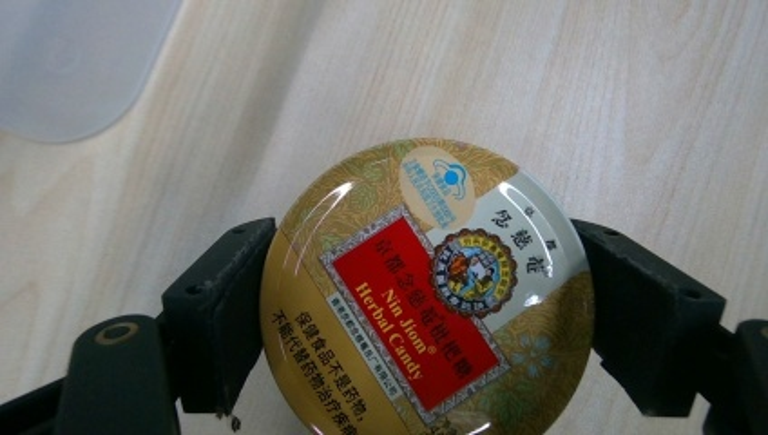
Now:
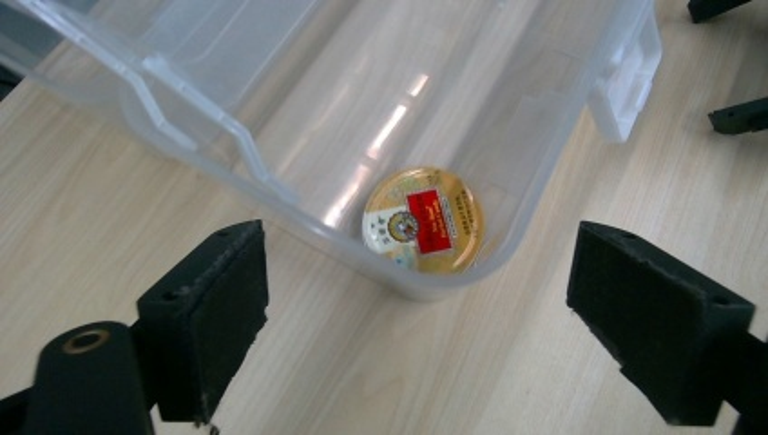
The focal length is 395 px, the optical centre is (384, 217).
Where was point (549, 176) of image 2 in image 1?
out of view
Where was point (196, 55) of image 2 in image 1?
out of view
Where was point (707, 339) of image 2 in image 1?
on the gripper
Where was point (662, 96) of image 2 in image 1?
out of view
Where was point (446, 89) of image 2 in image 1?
out of view
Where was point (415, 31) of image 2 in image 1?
out of view
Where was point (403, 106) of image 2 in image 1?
out of view
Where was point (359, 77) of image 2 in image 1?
out of view
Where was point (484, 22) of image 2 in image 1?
out of view
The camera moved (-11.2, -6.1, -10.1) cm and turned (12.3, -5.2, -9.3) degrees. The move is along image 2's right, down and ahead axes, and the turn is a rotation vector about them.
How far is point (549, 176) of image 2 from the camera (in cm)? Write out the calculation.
Same point in image 1: out of view, so can't triangulate
Depth ≈ 26.2 cm
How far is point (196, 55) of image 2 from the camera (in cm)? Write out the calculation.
Same point in image 1: out of view, so can't triangulate
Depth ≈ 30.9 cm
